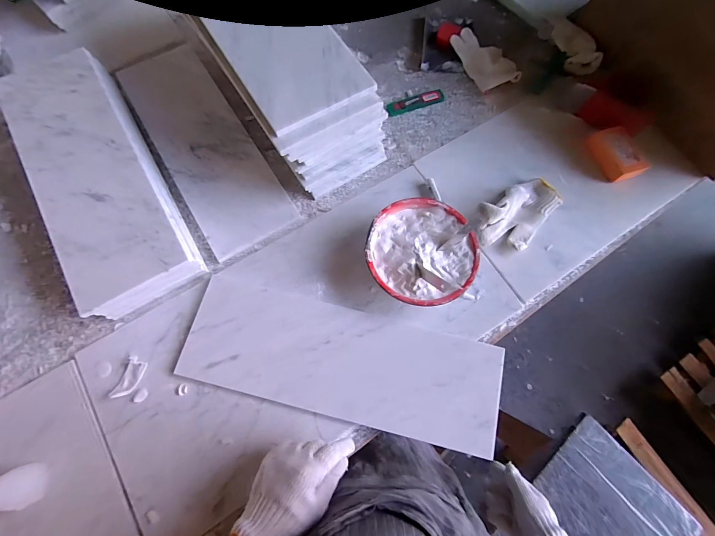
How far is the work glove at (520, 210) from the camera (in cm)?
54.2
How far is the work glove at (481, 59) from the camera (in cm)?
66.7
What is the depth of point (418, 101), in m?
0.64
